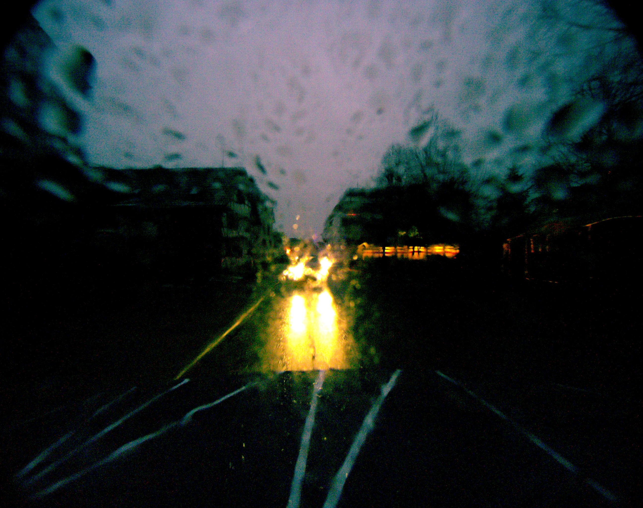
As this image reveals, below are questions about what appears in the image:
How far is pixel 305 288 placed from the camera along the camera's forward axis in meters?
11.2

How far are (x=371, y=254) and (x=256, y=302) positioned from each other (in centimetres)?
3475

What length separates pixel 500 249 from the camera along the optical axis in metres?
16.5

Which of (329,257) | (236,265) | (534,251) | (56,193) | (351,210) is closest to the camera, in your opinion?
(56,193)

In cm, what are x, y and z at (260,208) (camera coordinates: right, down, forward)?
(-695, -532, 2532)

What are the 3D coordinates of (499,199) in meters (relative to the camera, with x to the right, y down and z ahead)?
(11.17, -3.61, 14.28)

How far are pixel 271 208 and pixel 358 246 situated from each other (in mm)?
17362

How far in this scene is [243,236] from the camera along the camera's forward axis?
20.3m

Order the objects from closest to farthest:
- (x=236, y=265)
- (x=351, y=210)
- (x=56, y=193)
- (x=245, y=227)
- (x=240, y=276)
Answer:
(x=56, y=193), (x=240, y=276), (x=236, y=265), (x=245, y=227), (x=351, y=210)

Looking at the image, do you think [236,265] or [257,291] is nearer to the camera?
[257,291]

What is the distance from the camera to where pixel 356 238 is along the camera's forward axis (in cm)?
4073

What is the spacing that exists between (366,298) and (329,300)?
1.40 meters

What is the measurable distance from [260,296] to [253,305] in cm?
175

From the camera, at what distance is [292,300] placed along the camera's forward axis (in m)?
8.55

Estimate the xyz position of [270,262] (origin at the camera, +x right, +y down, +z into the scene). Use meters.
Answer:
(-6.65, 0.70, 28.49)

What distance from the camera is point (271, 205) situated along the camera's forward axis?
30300 millimetres

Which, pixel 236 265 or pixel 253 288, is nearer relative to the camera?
pixel 253 288

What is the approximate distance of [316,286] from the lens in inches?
465

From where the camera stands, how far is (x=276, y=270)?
24024mm

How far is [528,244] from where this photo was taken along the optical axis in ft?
30.7

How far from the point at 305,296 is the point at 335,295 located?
1.25 meters

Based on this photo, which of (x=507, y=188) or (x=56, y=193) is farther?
(x=507, y=188)

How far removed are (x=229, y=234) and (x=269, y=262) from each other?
37.8ft
